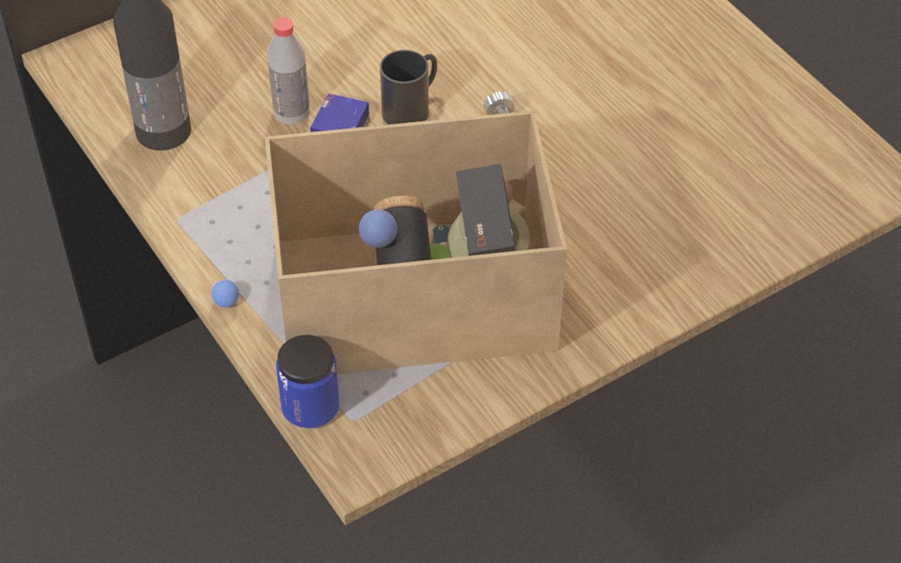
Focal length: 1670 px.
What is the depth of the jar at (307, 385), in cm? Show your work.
Real size ≈ 13.0 cm
Opposite edges: (303, 335), (311, 427)
Size in the image = √((311 − 303)² + (427 − 335)²) = 92 px
Depth = focal length × real size / size in the image = 1670 × 13.0 / 92 = 236.0 cm
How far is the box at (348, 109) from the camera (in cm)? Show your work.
Real size ≈ 8.0 cm
Opposite edges: (318, 112), (368, 108)
Size in the image = √((368 − 318)² + (112 − 108)²) = 50 px
Depth = focal length × real size / size in the image = 1670 × 8.0 / 50 = 267.2 cm
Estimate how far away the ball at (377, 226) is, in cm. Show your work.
Real size ≈ 5.1 cm
Opposite edges: (377, 210), (377, 247)
Size in the image = 247 − 210 = 37 px
Depth = focal length × real size / size in the image = 1670 × 5.1 / 37 = 230.2 cm
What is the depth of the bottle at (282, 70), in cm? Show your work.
Real size ≈ 5.6 cm
Opposite edges: (269, 72), (305, 69)
Size in the image = √((305 − 269)² + (72 − 69)²) = 36 px
Depth = focal length × real size / size in the image = 1670 × 5.6 / 36 = 259.8 cm
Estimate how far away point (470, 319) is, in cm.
228.0
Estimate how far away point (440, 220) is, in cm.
250.2
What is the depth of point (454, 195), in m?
2.46
